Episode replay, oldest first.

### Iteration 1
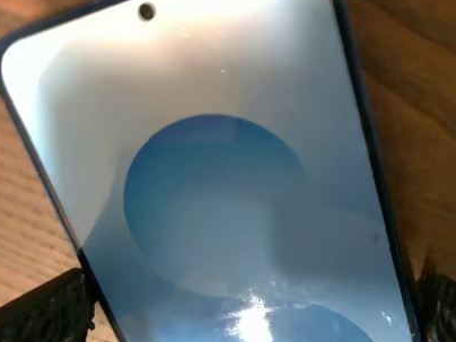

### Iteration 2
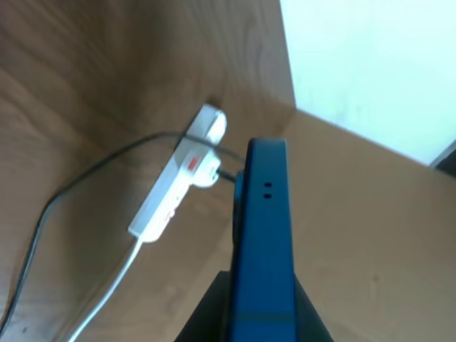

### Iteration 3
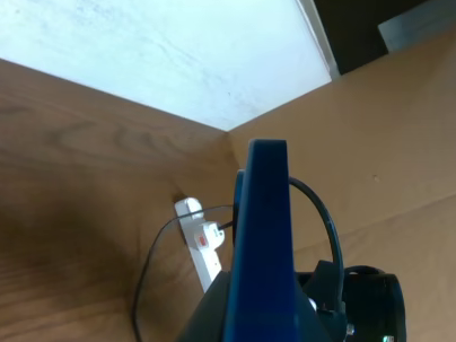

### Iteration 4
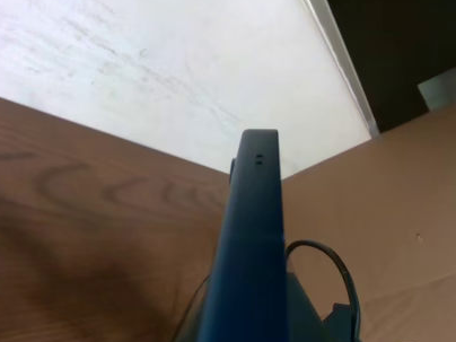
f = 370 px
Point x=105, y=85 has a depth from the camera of 19in.
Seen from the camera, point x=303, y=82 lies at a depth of 25in.
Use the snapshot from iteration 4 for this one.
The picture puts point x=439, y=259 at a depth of 34in.
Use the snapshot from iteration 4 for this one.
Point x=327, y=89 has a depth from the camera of 27in.
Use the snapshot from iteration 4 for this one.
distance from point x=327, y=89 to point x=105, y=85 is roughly 16in
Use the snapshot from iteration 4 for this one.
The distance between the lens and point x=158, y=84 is 20in.
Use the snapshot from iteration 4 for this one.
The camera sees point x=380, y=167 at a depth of 39in.
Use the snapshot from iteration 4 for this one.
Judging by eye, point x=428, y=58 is 30in from the camera.
